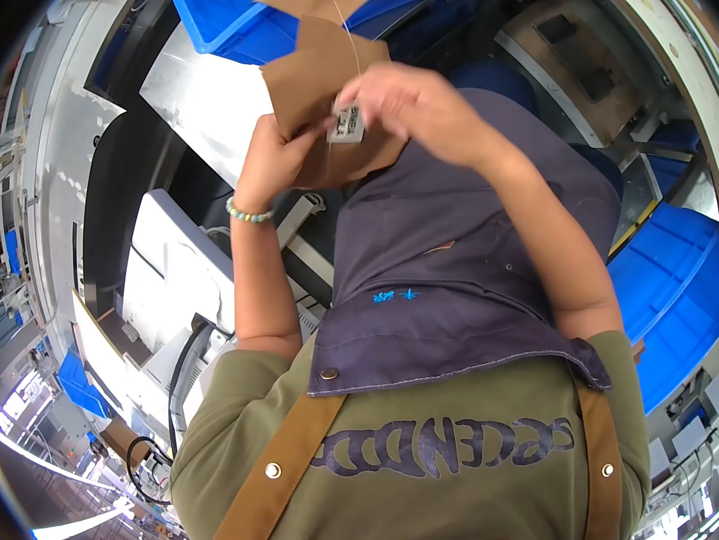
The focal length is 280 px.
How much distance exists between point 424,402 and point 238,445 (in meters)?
0.136

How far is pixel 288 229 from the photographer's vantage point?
3.275ft

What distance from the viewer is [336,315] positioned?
0.230 m

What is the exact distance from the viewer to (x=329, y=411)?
160mm

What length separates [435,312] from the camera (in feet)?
0.685

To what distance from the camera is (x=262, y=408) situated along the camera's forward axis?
17.5cm

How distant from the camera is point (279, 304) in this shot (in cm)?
33.4

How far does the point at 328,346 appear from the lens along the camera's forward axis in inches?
7.74

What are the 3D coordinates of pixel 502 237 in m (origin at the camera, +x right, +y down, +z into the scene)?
(0.184, -0.043, 0.322)

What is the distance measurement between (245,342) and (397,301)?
8.63 inches

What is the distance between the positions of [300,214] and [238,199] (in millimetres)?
742

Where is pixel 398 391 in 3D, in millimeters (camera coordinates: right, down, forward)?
(25, 80, 171)

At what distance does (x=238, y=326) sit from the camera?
0.330 meters

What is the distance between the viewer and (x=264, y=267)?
30.2 cm

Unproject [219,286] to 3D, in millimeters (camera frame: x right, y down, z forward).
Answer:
(-264, 28, 475)
